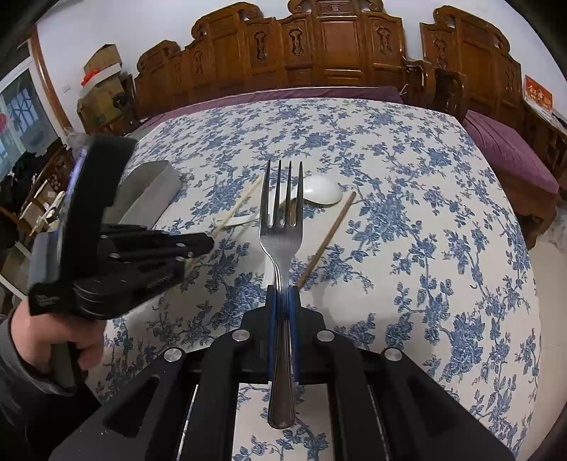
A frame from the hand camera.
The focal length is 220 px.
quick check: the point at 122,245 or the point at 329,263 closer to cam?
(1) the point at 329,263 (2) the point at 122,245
(2)
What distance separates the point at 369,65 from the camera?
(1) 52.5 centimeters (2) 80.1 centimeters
(2)
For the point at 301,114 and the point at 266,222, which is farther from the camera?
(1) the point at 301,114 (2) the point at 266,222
(1)
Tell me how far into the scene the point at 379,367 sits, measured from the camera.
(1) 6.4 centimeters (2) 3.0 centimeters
(1)
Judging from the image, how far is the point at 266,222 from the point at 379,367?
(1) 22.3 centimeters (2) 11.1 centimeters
(2)
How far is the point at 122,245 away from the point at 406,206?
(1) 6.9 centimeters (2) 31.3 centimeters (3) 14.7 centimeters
(2)
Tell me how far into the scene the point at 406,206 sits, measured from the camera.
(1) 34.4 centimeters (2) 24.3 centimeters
(2)
